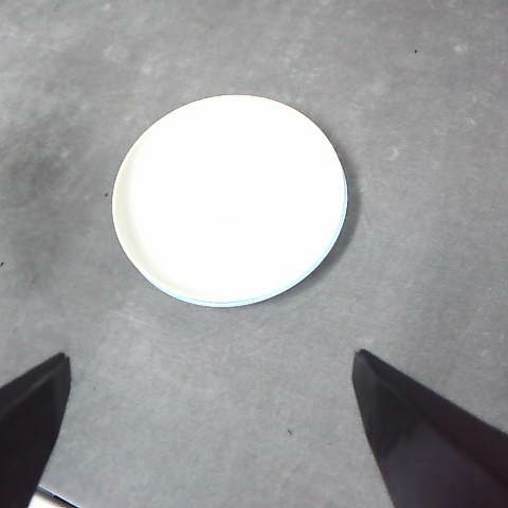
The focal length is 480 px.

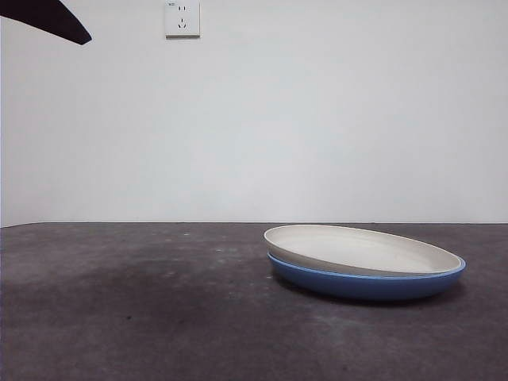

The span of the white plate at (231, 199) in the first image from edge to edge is 204 millimeters.
